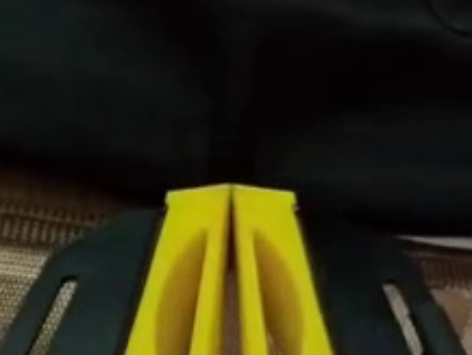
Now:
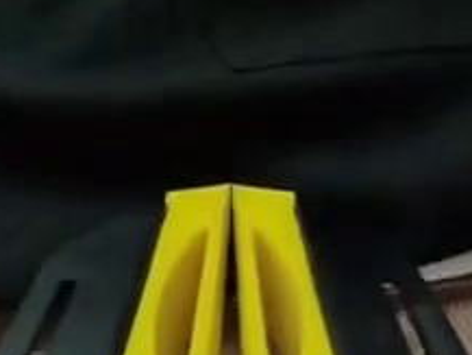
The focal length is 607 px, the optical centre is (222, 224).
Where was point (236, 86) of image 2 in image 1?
[454, 46]
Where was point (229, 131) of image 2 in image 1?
[444, 84]
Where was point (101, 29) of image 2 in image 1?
out of view
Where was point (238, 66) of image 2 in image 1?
[451, 30]
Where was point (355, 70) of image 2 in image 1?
out of view
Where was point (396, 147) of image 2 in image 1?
out of view
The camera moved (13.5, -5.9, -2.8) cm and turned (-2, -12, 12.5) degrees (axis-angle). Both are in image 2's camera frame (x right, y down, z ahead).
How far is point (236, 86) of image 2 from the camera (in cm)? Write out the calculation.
In image 1: (454, 46)
Lens distortion: too large to triangulate
Estimated depth ≈ 26.7 cm
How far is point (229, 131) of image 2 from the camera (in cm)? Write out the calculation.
In image 1: (444, 84)
Lens distortion: too large to triangulate
Estimated depth ≈ 26.7 cm
